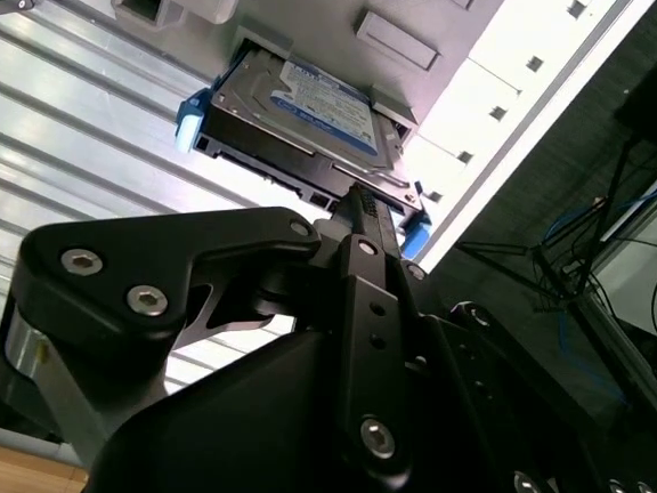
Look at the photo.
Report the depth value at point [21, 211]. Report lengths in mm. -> Roughly 375 mm.
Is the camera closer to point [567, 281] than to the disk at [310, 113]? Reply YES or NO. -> NO.
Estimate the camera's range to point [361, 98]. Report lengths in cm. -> Roughly 29.6 cm.
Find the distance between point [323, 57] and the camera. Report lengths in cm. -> Roughly 30.1 cm.
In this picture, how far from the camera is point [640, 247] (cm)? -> Roughly 121.8 cm.
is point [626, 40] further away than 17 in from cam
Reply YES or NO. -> YES.
